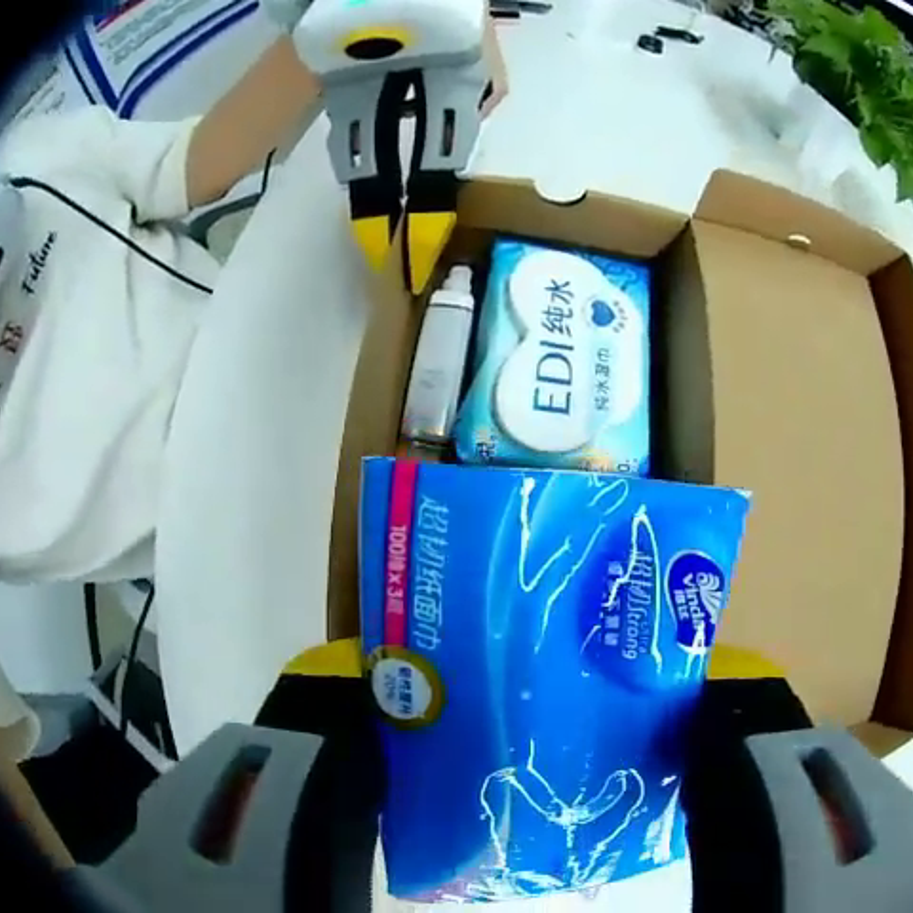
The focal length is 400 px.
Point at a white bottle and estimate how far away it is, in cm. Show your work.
Pixel: (436, 362)
Endpoints: (414, 355), (465, 364)
Apparent span = √((465 − 414)² + (364 − 355)²) = 52 px
Real span ≈ 2.9 cm
Distance from the camera = focal length × real span ÷ apparent span = 400 × 2.9 ÷ 52 = 22.3 cm
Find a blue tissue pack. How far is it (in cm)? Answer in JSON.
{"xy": [544, 647], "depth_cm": 7.1}
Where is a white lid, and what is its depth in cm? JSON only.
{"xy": [567, 362], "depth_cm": 18.7}
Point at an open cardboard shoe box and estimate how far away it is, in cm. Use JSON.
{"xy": [377, 411], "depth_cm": 17.7}
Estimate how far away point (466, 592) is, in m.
0.072
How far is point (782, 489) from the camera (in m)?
0.155
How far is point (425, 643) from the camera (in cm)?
7.1
